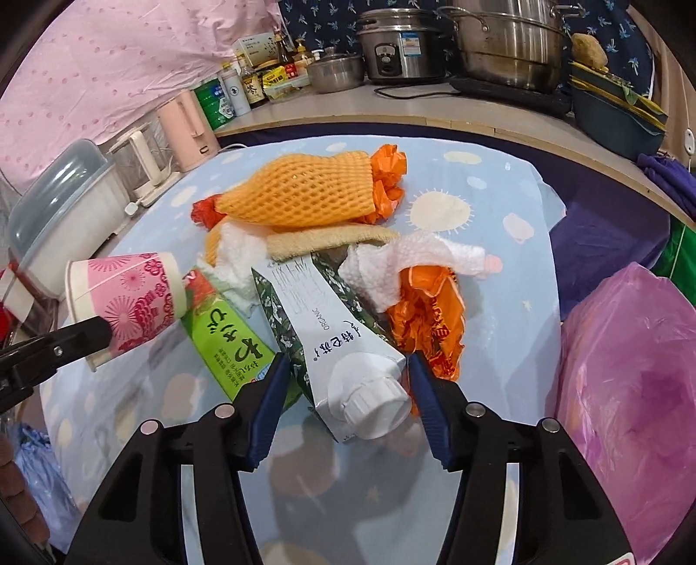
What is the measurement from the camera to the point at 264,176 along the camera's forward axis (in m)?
0.186

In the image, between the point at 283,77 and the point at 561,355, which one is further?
the point at 283,77

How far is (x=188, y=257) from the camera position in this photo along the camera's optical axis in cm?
28.3

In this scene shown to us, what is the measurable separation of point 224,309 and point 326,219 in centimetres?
9.5

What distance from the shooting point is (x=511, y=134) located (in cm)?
30.2

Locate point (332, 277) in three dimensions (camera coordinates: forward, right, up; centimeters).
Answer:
(16.2, -1.0, 0.9)

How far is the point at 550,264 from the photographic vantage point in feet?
0.637

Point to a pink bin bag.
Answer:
(631, 391)

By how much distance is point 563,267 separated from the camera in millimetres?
474

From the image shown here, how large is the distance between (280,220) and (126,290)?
119 mm

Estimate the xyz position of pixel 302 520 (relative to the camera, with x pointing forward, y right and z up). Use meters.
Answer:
(0.113, -0.028, -0.133)

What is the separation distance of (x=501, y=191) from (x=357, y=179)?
0.180 metres

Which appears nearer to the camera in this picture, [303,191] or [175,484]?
[175,484]

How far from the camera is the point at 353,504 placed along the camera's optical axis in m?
0.117

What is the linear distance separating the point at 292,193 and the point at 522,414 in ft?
0.711

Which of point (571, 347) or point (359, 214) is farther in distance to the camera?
point (359, 214)

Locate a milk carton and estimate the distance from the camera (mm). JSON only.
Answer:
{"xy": [331, 335], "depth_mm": 126}

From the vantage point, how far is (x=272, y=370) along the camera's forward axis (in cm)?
10.2

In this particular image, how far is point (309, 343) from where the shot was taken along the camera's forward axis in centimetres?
12.2
